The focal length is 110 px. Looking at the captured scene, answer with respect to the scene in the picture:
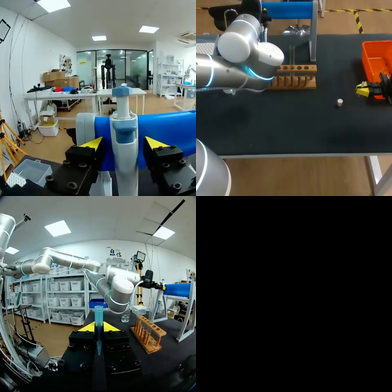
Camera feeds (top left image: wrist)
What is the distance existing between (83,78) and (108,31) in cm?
310.1

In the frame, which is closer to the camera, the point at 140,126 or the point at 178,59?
the point at 140,126

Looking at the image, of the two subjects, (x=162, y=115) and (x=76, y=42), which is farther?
(x=76, y=42)

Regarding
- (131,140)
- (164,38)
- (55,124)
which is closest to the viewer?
(131,140)

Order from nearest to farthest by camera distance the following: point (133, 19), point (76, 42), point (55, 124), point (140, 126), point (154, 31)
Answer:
point (140, 126) → point (55, 124) → point (133, 19) → point (154, 31) → point (76, 42)

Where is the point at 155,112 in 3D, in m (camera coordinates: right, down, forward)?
(1.502, 0.388, 2.507)

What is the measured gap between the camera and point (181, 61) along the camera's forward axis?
344.6 cm

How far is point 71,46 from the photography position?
4831mm

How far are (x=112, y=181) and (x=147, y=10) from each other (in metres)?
2.906

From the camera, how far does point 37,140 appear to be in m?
1.654

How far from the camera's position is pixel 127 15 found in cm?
209.3

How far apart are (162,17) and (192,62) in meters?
3.282

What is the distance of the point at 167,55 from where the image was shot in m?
3.598

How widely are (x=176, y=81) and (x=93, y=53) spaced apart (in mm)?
4485

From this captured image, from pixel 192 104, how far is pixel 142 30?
10.591ft

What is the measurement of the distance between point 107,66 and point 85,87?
132.6cm

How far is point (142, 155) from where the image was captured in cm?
10.2

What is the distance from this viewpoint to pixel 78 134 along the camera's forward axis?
0.111 meters

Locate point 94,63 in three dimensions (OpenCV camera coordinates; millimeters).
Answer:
(-234, -1891, 5635)

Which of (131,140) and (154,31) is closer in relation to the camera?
(131,140)

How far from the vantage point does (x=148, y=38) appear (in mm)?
3682

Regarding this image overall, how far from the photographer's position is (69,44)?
4558mm

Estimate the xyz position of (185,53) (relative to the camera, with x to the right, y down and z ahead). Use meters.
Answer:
(3.919, -2.179, 3.348)
